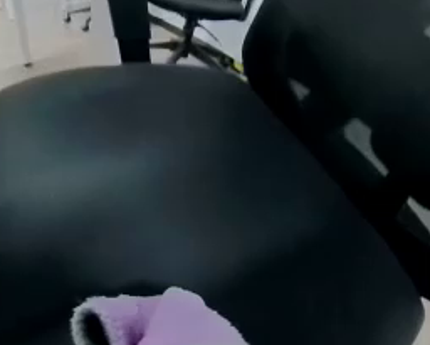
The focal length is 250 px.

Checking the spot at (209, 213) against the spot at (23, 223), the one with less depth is the spot at (23, 223).
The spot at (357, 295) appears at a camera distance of 24 cm.
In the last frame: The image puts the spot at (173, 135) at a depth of 30 cm.
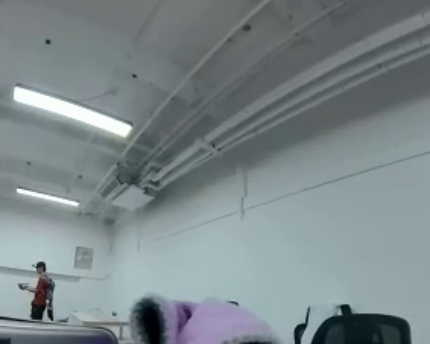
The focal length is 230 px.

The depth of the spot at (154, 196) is 374 cm.
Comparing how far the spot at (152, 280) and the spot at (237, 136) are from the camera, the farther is the spot at (152, 280).
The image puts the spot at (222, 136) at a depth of 245 cm.
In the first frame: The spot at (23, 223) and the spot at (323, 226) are 30 cm apart.
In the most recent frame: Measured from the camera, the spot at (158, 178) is 309 cm away.
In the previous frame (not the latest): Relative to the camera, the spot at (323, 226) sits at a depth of 29 cm.
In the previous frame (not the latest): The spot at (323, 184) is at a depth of 35 cm.
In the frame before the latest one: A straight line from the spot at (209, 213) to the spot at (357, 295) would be 17 cm long.
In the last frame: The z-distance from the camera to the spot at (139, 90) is 288 cm.
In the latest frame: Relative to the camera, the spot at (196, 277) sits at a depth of 256 cm.
